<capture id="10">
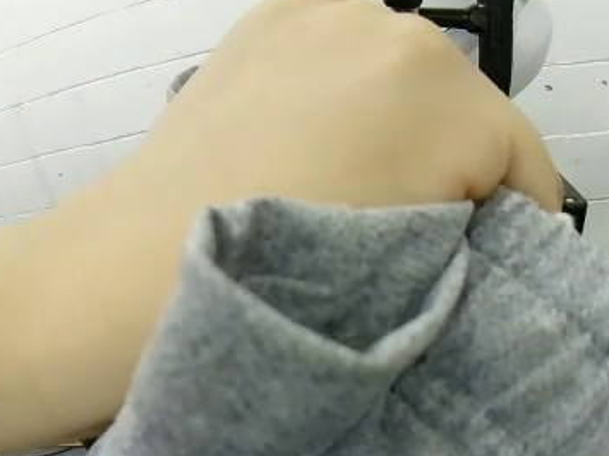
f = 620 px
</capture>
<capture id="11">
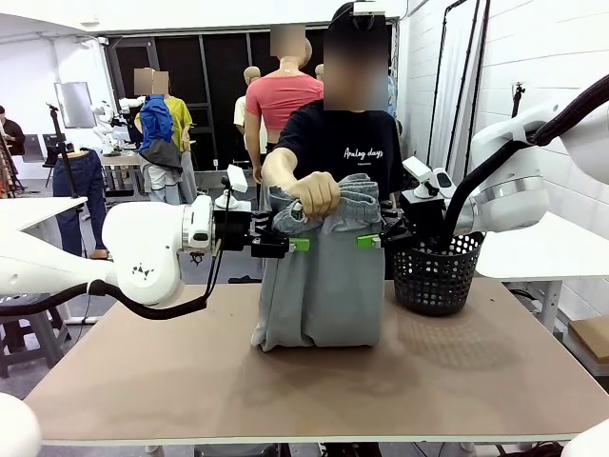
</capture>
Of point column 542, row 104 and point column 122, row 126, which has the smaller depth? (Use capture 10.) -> point column 542, row 104
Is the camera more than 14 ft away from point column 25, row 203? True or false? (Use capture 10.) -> false
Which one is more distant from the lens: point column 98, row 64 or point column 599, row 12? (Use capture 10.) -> point column 98, row 64
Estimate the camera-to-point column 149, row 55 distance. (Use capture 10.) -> ~5.4 ft
